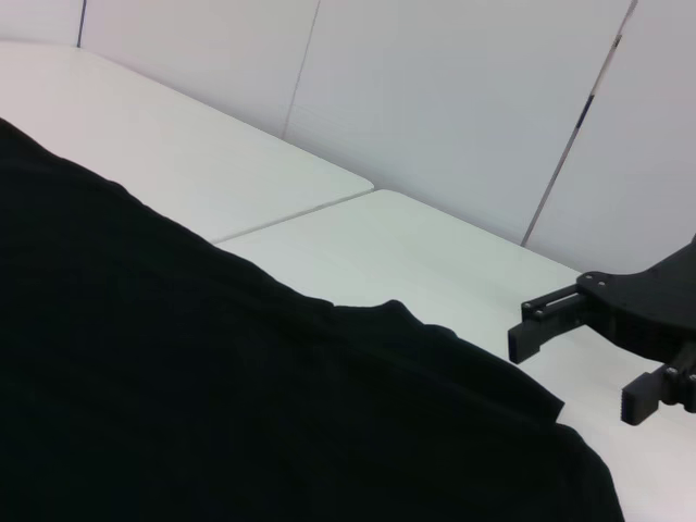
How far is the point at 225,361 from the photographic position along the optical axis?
1.391 feet

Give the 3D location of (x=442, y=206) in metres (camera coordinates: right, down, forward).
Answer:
(0.138, -0.080, 0.896)

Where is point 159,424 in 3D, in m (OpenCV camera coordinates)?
(-0.097, 0.086, 0.358)

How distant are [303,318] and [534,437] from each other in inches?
7.10

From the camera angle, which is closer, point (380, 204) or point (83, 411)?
point (83, 411)

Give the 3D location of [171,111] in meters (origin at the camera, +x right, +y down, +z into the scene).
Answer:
(-0.232, -0.211, 0.915)

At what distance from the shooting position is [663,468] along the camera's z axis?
0.47 metres

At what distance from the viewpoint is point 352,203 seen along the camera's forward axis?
0.81 meters

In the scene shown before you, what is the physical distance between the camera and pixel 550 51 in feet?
2.59

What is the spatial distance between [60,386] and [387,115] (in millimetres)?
639

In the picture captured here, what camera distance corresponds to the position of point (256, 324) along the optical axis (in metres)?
0.47

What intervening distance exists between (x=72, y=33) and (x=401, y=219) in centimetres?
63.5

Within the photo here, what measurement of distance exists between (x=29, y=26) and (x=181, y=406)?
0.84m

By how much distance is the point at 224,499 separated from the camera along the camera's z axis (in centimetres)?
32.5

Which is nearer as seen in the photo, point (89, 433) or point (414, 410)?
point (89, 433)

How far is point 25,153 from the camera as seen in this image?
0.61 meters

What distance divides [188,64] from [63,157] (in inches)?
16.28

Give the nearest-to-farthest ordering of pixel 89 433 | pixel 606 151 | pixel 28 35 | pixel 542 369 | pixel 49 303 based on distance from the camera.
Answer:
pixel 89 433
pixel 49 303
pixel 542 369
pixel 606 151
pixel 28 35

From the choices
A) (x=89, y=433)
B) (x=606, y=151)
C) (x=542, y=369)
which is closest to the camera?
(x=89, y=433)

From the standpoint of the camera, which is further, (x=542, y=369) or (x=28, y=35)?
(x=28, y=35)

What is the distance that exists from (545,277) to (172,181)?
1.418 ft

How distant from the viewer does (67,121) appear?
746 millimetres

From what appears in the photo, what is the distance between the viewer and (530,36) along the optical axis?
31.33 inches
